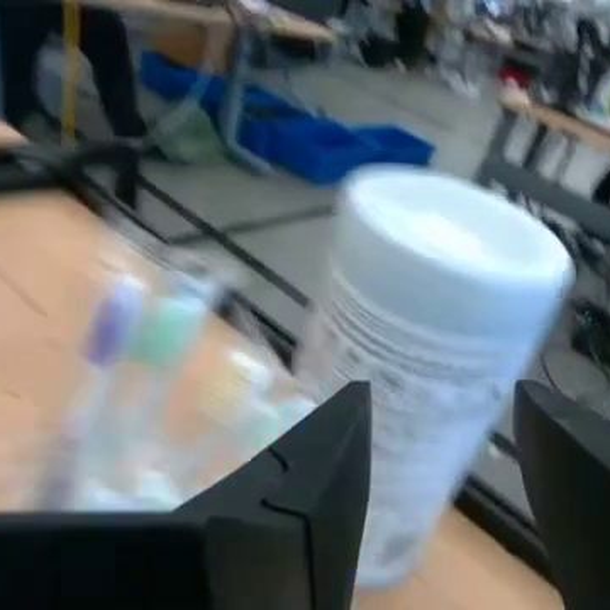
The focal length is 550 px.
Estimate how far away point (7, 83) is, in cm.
216.0
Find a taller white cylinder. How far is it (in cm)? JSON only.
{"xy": [451, 271], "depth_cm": 20.0}
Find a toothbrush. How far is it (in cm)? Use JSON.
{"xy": [117, 314], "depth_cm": 17.4}
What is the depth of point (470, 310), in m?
0.21
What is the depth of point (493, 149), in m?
2.53
